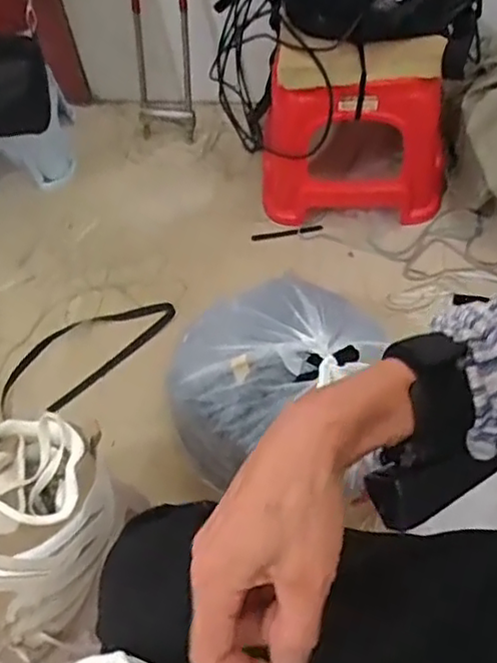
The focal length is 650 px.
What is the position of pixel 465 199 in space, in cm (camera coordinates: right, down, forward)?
(38.5, -23.4, 113.7)

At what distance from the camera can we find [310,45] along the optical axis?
938 mm

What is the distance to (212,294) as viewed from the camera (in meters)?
1.051

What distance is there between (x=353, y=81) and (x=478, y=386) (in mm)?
734

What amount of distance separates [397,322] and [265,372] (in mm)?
379

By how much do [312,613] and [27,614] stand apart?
325 mm

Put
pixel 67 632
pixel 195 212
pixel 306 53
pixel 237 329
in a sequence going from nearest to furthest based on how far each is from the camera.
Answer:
pixel 67 632
pixel 237 329
pixel 306 53
pixel 195 212

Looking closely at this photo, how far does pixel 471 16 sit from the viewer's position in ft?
3.117

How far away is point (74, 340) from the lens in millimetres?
1055

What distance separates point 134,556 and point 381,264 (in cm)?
78.5

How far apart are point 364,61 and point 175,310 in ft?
1.558

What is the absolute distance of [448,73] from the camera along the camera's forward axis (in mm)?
950

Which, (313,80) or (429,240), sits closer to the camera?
(313,80)

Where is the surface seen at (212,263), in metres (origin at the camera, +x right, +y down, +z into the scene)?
(-0.060, -0.114, 1.100)

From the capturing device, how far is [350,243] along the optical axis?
1.108 m

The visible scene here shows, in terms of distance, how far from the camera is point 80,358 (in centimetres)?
103.4

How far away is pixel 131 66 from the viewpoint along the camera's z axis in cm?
132.1

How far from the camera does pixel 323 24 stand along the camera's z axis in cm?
102.6

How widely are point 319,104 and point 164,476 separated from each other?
2.006 ft

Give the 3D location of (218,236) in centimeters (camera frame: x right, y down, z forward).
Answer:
(-5.2, -16.8, 115.0)

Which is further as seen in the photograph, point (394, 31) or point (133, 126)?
point (133, 126)

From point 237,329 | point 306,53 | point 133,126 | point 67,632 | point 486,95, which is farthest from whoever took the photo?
point 133,126

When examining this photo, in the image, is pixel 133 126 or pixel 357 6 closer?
pixel 357 6
